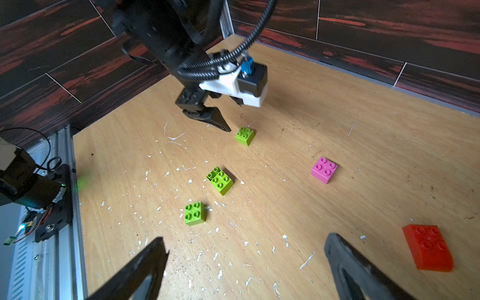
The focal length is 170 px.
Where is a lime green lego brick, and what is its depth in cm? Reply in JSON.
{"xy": [195, 215], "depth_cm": 30.0}
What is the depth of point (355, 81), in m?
0.423
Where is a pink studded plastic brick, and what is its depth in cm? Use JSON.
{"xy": [324, 169], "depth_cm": 29.5}
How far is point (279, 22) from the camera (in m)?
0.548
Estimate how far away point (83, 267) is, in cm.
31.3
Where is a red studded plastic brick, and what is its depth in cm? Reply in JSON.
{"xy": [429, 249], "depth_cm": 20.8}
